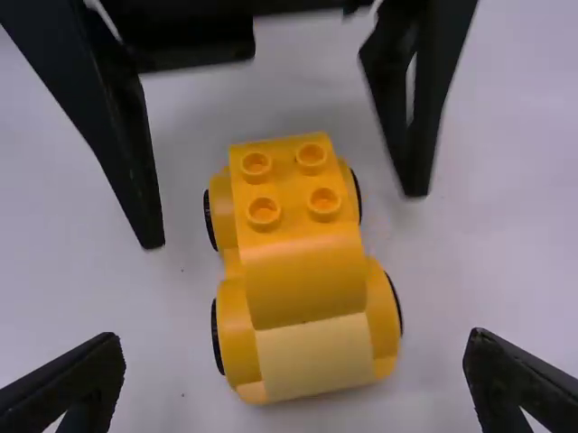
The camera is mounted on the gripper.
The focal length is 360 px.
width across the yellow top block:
3.2 centimeters
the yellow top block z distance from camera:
9.1 centimeters
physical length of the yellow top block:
5.6 centimeters
